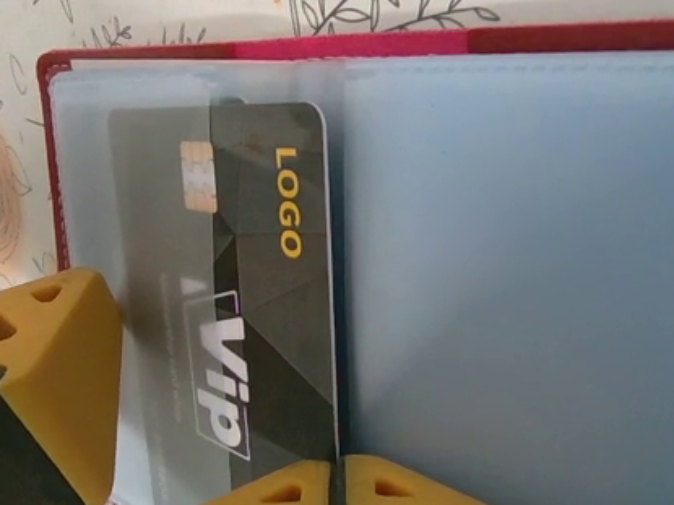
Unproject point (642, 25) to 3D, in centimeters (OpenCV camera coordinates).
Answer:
(3.2, -2.4, 6.7)

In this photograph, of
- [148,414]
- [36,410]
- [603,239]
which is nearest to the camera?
[603,239]

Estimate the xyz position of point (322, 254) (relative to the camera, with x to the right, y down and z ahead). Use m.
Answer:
(-0.002, 0.000, 0.091)

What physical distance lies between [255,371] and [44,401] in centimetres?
3.2

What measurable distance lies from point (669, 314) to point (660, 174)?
15 mm

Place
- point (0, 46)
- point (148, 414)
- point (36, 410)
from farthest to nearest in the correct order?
point (0, 46) > point (148, 414) > point (36, 410)

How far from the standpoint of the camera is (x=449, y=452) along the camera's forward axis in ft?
0.293

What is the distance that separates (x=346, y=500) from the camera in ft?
0.250

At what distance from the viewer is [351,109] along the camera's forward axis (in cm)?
8.8

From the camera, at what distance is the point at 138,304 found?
0.413ft

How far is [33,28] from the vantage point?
0.498 ft

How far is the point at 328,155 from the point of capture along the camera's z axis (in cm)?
9.2

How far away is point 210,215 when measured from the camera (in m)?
0.105

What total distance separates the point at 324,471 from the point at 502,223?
4.0cm

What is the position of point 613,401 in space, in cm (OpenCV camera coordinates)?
(3.2, 1.7, 7.3)

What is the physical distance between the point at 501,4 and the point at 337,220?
3.6cm

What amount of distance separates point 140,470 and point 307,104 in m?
0.093

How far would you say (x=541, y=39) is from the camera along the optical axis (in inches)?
2.91

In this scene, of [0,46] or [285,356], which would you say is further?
[0,46]

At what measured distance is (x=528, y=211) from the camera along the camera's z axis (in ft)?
0.244

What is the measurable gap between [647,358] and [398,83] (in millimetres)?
44

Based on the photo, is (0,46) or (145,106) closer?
(145,106)

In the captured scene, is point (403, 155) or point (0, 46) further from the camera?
point (0, 46)
